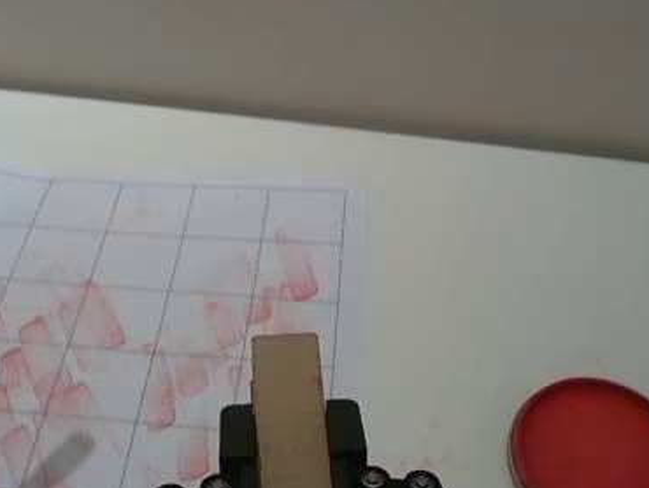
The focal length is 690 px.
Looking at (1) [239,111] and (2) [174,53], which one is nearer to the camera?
(2) [174,53]

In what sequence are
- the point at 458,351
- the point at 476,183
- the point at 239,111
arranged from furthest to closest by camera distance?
the point at 239,111, the point at 476,183, the point at 458,351

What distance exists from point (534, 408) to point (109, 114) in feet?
0.910

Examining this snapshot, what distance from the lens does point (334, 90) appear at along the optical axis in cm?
38.2

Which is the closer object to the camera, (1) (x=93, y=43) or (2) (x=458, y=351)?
(2) (x=458, y=351)

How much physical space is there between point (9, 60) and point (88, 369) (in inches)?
8.36

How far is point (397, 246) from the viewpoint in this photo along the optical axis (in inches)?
13.51

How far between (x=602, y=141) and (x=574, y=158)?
1.9cm

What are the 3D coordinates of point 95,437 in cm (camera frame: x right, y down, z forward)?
(-9.5, 8.0, 27.9)

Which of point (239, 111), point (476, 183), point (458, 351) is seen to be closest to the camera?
point (458, 351)

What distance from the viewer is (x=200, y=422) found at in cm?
28.4

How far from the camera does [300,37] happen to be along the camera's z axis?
35.8 cm

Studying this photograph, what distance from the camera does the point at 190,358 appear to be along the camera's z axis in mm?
303

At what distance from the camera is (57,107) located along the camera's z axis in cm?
40.1

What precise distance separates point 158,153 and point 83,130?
5.0cm

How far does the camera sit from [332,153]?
1.245 ft

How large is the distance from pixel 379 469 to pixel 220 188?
234 millimetres

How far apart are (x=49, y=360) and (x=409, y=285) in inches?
6.64

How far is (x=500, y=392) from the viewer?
30.0 cm

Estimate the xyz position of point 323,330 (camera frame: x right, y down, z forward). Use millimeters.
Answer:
(-1, 39, 314)

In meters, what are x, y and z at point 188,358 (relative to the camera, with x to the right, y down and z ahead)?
(-0.060, 0.051, 0.303)

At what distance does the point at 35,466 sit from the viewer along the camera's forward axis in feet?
0.888
